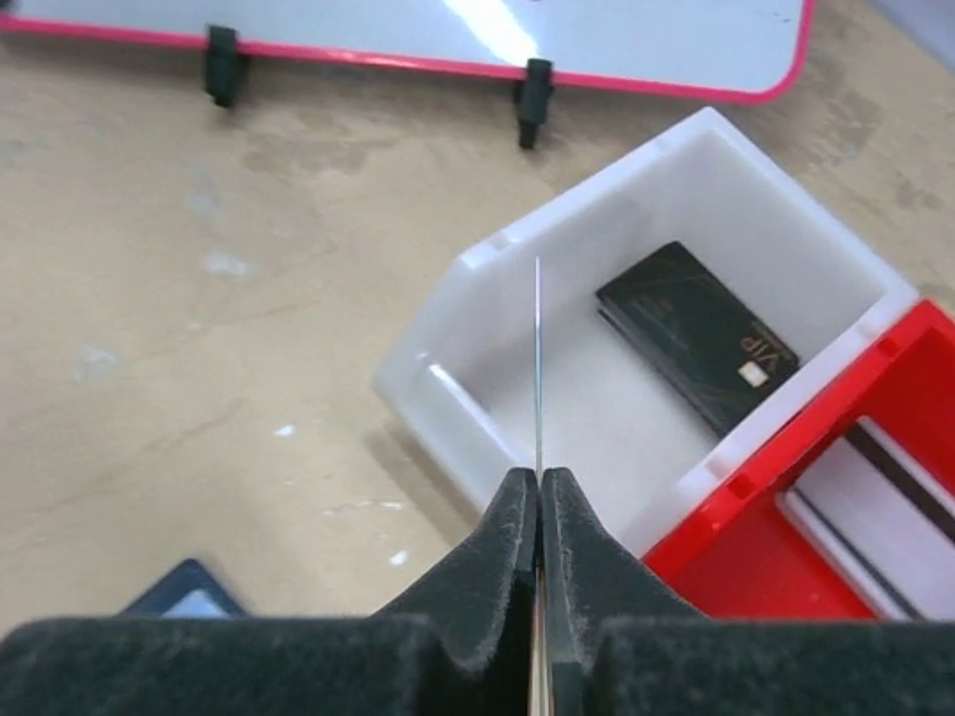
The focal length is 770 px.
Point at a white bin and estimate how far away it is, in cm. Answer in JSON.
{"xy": [696, 190], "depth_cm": 34.8}
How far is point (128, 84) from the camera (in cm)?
38.1
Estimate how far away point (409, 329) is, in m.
0.289
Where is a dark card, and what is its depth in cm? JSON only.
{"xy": [718, 354], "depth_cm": 35.4}
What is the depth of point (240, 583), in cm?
28.8
